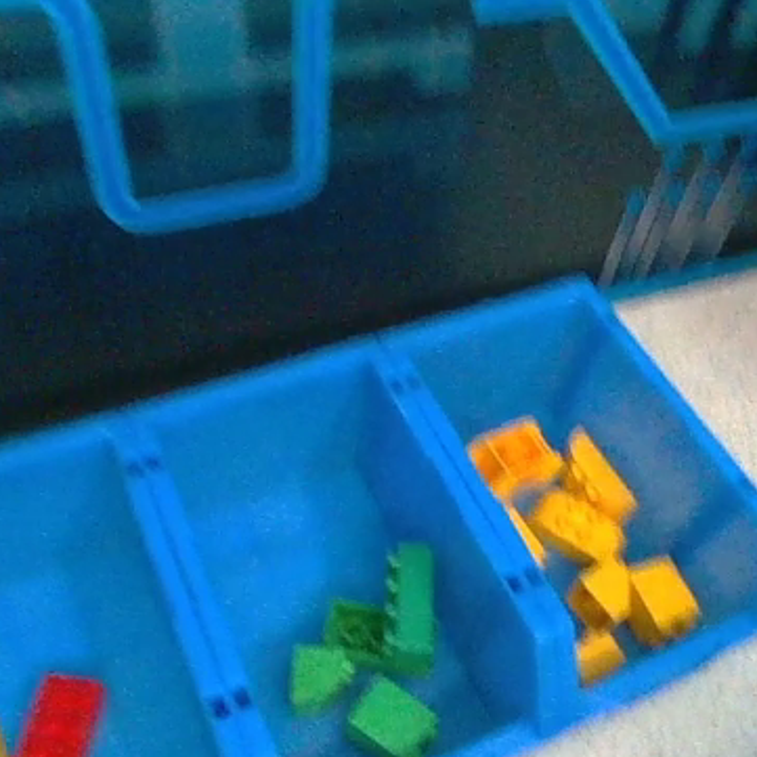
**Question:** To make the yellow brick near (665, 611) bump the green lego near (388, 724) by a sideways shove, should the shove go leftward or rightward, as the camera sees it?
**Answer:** Leftward.

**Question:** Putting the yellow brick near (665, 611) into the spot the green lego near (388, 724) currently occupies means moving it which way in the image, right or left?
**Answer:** Left.

